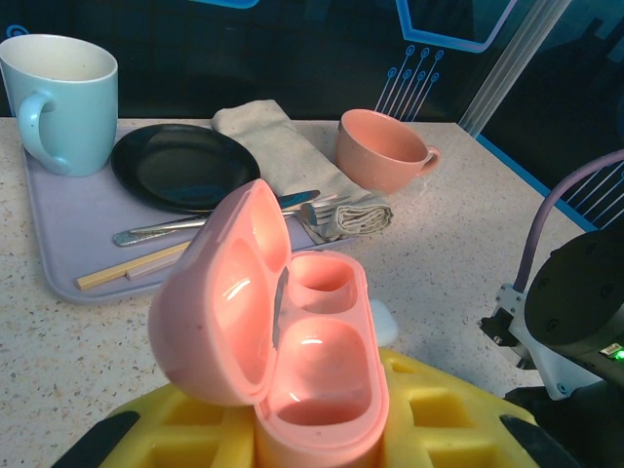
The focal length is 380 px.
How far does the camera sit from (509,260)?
1.632 ft

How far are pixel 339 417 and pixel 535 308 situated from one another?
0.150 metres

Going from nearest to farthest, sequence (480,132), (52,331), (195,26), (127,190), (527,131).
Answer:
(52,331) → (127,190) → (195,26) → (527,131) → (480,132)

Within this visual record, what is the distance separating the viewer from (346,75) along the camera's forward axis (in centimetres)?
58.6

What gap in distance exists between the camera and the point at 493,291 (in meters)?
0.443

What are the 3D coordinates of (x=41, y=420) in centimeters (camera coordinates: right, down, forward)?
(-16.2, 11.2, 22.5)

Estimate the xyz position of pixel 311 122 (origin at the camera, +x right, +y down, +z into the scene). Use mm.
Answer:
(-1, -174, 596)

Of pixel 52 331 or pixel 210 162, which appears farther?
pixel 210 162

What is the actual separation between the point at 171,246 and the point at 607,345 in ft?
1.011

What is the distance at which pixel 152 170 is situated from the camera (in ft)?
1.270

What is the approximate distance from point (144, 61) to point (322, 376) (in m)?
0.467

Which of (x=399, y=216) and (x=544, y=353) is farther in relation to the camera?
(x=399, y=216)

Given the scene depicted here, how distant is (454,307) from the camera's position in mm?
403

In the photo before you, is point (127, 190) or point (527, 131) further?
point (527, 131)

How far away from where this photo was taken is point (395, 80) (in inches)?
25.35

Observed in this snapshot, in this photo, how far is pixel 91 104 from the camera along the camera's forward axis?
31.3 cm

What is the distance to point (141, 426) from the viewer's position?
61mm

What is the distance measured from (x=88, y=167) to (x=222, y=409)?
0.362 meters

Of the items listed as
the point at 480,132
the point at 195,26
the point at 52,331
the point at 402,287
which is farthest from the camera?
the point at 480,132

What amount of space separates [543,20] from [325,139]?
472mm

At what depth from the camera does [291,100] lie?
1.868 feet

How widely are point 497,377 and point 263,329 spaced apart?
359 mm

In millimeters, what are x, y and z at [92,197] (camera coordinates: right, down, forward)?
(-205, -34, 351)
